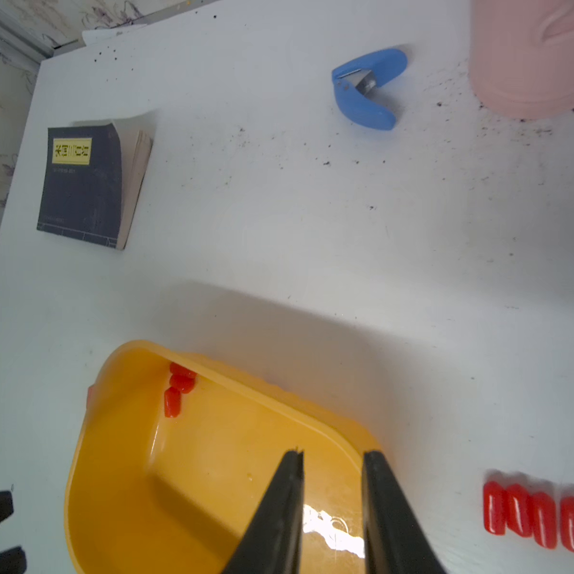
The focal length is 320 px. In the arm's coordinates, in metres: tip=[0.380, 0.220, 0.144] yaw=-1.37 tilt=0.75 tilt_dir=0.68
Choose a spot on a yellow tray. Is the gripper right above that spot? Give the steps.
Yellow tray: pixel (168, 481)
Going straight down, the gripper lands at: (406, 404)
Error right in the image ≈ -0.209 m
Error up in the image ≈ -0.075 m
Image right, in the arm's axes = (cos(yaw), sin(yaw)) = (cos(-1.37), sin(-1.37)) = (0.199, -0.980)
Image up, in the arm's axes = (-sin(yaw), cos(yaw)) = (0.980, 0.199)
Move = error right · image right + error up · image up = -0.209 · (0.199, -0.980) + (-0.075) · (0.980, 0.199) = (-0.115, 0.190) m
New position = tip + move = (0.380, 0.220) + (-0.115, 0.190) = (0.265, 0.410) m
Distance to move = √((-0.115)² + 0.190²) = 0.222 m
Lined up (within 0.02 m)? 0.222 ≥ 0.02, so no
